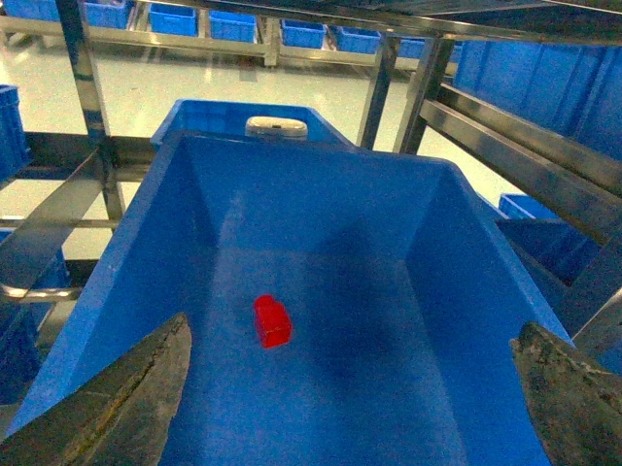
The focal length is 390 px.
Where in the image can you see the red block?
[272,321]

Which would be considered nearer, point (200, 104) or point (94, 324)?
point (94, 324)

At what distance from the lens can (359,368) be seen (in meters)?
0.45

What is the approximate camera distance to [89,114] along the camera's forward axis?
0.86m

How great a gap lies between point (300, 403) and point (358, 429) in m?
0.06

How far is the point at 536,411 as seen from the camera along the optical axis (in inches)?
3.52

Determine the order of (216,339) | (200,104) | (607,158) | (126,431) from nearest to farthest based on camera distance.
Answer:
1. (126,431)
2. (216,339)
3. (607,158)
4. (200,104)

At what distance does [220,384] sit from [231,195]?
0.24 meters

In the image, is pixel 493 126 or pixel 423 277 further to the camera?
pixel 493 126

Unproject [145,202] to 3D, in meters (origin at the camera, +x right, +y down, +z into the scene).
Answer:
(-0.156, -0.035, 0.351)

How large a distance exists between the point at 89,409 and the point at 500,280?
1.204 feet

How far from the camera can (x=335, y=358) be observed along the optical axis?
0.46 metres

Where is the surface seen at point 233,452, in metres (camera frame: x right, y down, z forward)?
(-0.079, 0.198, 0.362)

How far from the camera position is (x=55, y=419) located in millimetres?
64

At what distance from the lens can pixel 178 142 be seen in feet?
1.47

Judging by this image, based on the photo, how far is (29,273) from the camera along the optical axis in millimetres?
577

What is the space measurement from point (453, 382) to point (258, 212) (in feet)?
1.07

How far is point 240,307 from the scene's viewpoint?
1.634 ft
